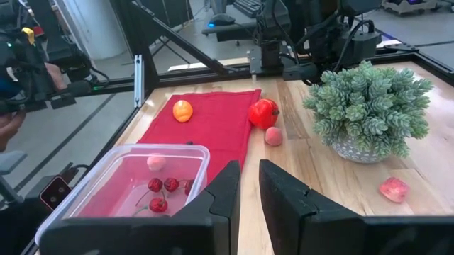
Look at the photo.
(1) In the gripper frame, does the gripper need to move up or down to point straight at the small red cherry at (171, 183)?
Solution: down
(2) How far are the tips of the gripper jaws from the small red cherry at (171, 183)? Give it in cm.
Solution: 27.4
